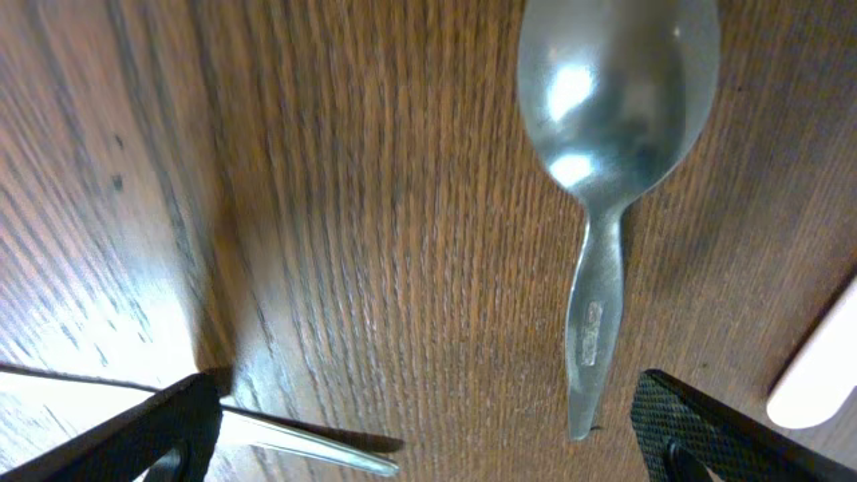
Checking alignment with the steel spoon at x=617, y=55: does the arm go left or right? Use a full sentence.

For alignment with the steel spoon at x=617, y=55, the direction of travel is right.

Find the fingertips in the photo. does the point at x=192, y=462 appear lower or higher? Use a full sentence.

The point at x=192, y=462 is lower in the photo.

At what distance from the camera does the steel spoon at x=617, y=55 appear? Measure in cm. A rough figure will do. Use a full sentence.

The photo places the steel spoon at x=617, y=55 at a depth of 7 cm.

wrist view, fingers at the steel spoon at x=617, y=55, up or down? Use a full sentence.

In the gripper's camera frame, the direction toward the steel spoon at x=617, y=55 is up.

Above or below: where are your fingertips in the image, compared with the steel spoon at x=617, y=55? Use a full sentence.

In the image, the fingertips are below the steel spoon at x=617, y=55.

